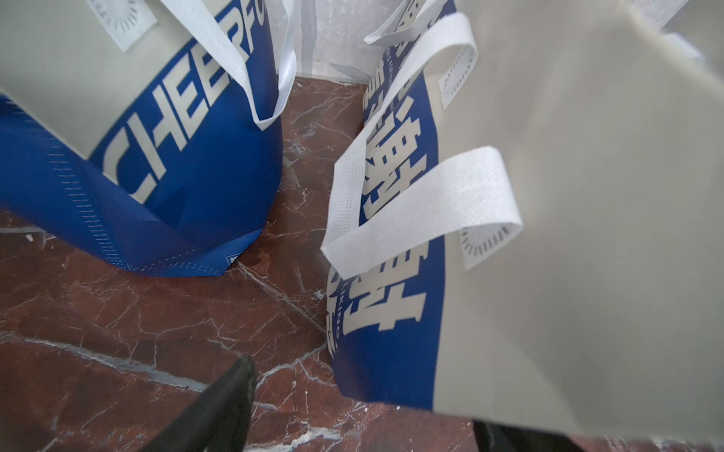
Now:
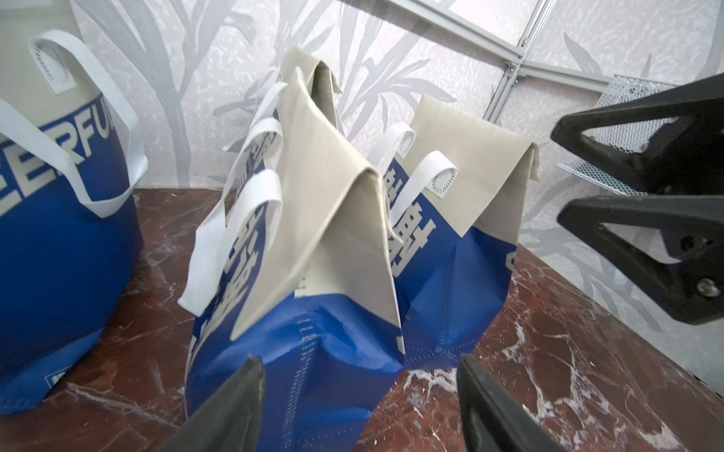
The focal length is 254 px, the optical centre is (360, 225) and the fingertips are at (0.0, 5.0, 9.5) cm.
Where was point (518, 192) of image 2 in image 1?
out of view
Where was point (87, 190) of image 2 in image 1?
[252, 96]
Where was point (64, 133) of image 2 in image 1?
[233, 24]
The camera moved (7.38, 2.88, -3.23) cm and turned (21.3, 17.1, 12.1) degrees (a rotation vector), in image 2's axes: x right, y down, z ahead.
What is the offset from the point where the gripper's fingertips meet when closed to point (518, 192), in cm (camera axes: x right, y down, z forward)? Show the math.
Match in image 1: out of view, so can't triangulate
Estimated depth ≈ 20.0 cm
Right of the camera ≈ 12.5 cm
Down from the camera ≈ -2.4 cm
From the fingertips = (right, down, depth) - fingertips = (12.5, -2.4, 20.0) - (0.0, 5.0, 9.5) = (12.5, -7.4, 10.5) cm
Between the fingers? no
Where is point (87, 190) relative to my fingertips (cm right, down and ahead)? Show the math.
Match in image 1: (252, 96)
Lens distortion: small
Corrected for the turn = (252, 96) rotated by (-21.3, -17.1, -12.1) degrees = (145, 221)
Parallax in x = 145 - 87 = 58 px
Pixels from centre = 145 - 360 = -215 px
Depth = (focal length * move right - pixels from centre * move ahead) / parallax = (254 * 7.38 - (-215) * (-3.23)) / 58 = (1874.52 - 694.45) / 58 = 1180.07 / 58 = 20.3 cm
Right of the camera = (x - centre x) * depth / focal length = (87 - 360) * 20.3 / 254 = -21.8 cm
Down from the camera = (y - centre y) * depth / focal length = (190 - 225) * 20.3 / 254 = -2.8 cm
From the fingertips = (right, down, depth) - fingertips = (-21.8, -2.8, 20.3) - (0.0, 5.0, 9.5) = (-21.8, -7.8, 10.8) cm
Between the fingers? no
